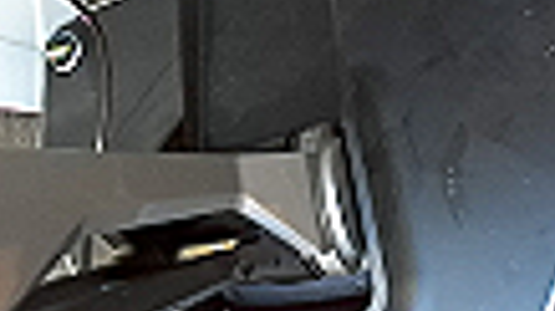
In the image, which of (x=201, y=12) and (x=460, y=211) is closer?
(x=460, y=211)

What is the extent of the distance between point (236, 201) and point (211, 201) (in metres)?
0.03

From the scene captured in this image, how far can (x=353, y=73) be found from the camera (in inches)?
16.63

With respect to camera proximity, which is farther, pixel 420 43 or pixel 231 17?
pixel 231 17

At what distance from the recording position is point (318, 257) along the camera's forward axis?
1.091ft

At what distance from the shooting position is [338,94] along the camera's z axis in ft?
1.48

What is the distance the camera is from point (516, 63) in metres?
0.36

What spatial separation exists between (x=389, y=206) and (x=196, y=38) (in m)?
0.31

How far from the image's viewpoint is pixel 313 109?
18.04 inches

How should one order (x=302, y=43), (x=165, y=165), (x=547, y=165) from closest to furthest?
(x=165, y=165), (x=547, y=165), (x=302, y=43)

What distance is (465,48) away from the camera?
0.38 m

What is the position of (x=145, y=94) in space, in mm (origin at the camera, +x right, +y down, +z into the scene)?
(-156, -73, 528)

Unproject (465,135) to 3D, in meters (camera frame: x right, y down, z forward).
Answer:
(0.161, -0.018, 0.373)

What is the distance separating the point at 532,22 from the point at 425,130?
12.6 centimetres

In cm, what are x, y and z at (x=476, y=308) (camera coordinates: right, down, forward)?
(15.8, 12.1, 35.4)

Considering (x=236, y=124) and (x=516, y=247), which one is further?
(x=236, y=124)

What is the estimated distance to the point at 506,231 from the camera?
35.1 centimetres

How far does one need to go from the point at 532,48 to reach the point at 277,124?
24.8 centimetres

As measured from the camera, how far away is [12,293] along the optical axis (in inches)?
5.35

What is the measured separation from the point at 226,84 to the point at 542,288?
1.199 feet

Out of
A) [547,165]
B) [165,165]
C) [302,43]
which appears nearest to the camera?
[165,165]

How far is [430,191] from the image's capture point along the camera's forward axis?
0.38 meters

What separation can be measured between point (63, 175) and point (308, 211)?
185mm
